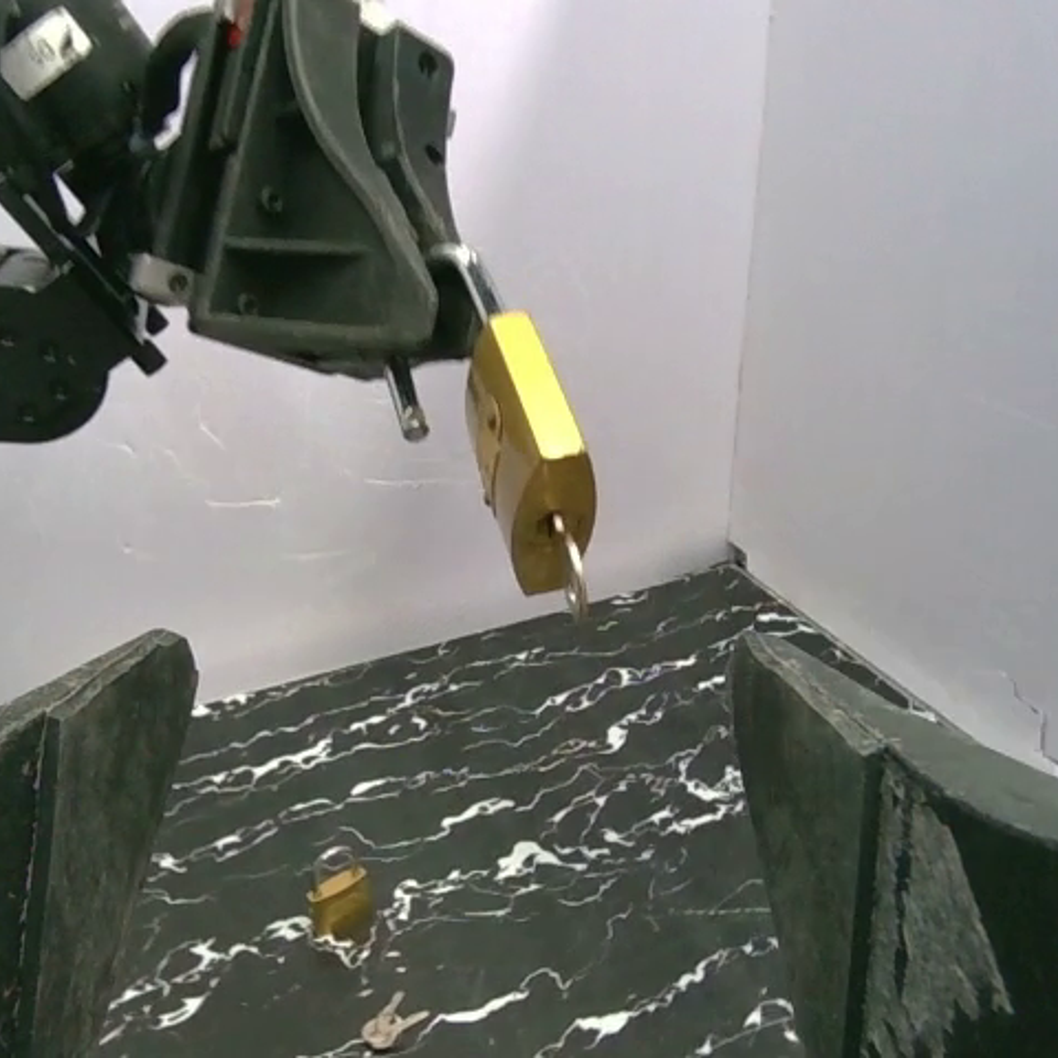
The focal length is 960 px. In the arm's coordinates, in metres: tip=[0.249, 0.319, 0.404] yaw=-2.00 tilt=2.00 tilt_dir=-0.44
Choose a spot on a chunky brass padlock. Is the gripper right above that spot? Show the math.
Chunky brass padlock: at (530, 450)
Spot straight below the gripper: below the picture
Offset right in the picture ≈ 0.013 m
Offset up in the picture ≈ 0.040 m
Picture right, in the arm's axes = (cos(yaw), sin(yaw)) = (cos(-2.00), sin(-2.00)) = (-0.416, -0.909)
Picture up, in the arm's axes = (-sin(yaw), cos(yaw)) = (0.909, -0.416)
Move = offset right × picture right + offset up × picture up = 0.013 × (-0.416, -0.909) + 0.040 × (0.909, -0.416) = (0.031, -0.028) m
New position = tip + move = (0.249, 0.319) + (0.031, -0.028) = (0.280, 0.291) m
Length of the move = √(0.031² + (-0.028)²) = 0.042 m
Lined up (within 0.02 m)? 0.042 ≥ 0.02, so no
